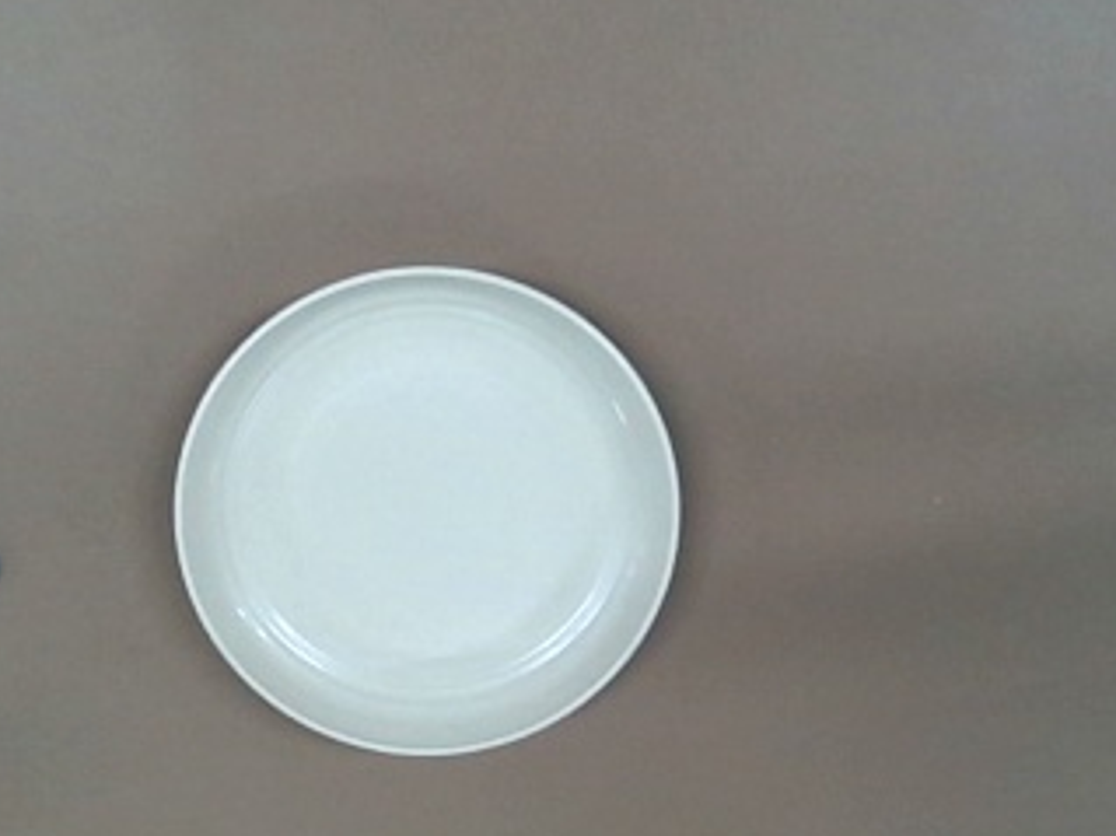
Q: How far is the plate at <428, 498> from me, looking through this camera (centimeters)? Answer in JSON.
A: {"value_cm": 55.3}
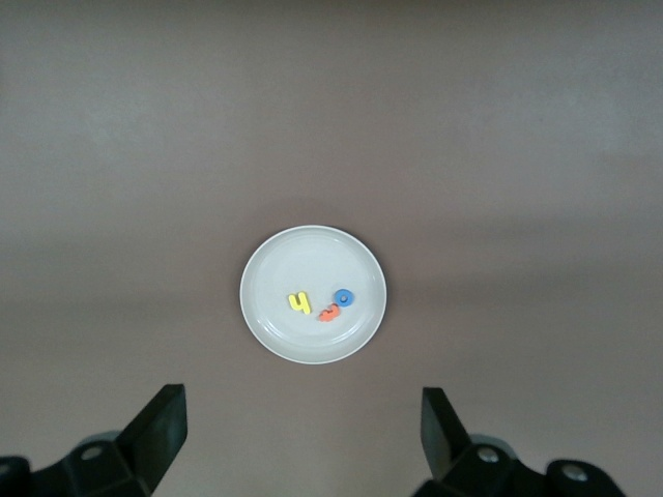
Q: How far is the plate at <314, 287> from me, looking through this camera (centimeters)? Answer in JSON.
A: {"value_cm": 56.3}
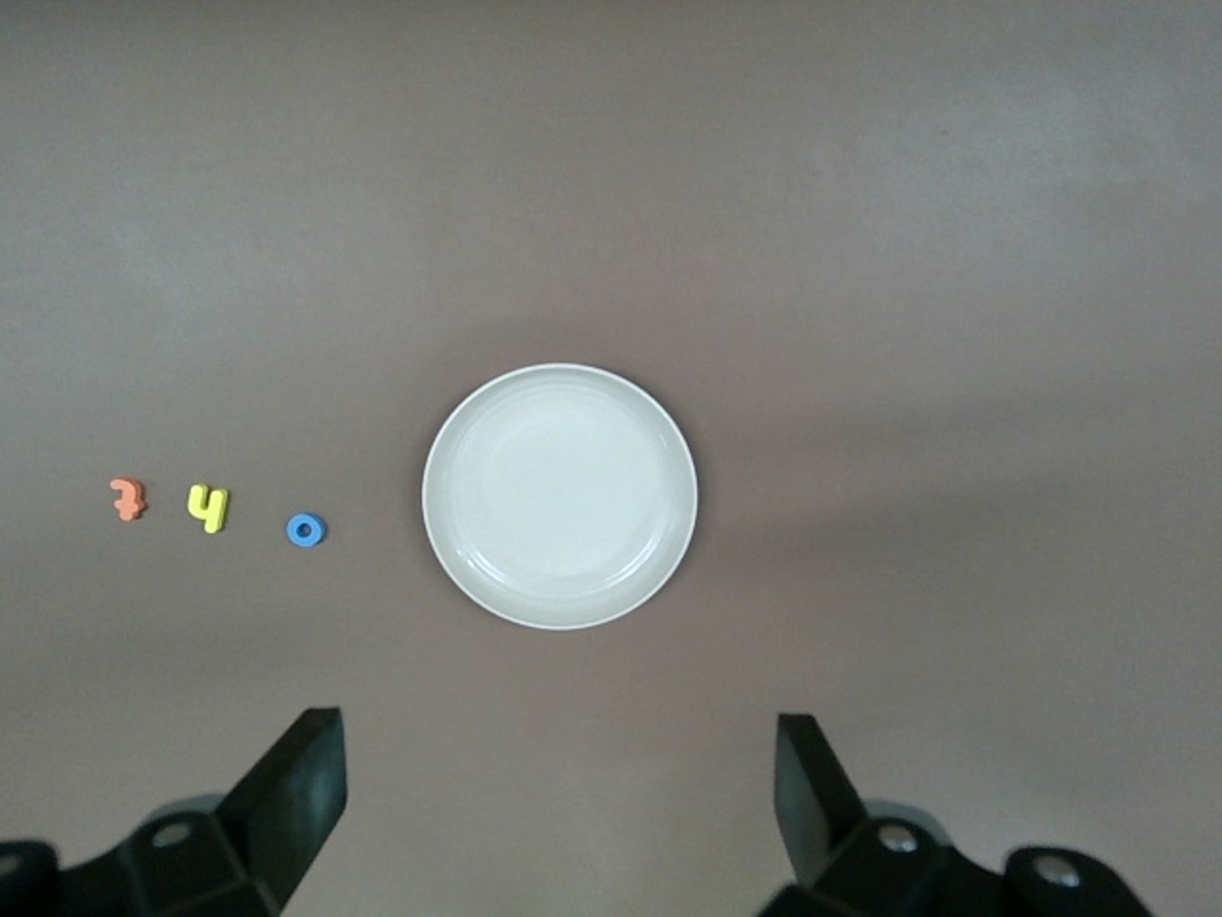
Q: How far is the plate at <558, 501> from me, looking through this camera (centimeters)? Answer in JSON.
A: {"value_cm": 55.6}
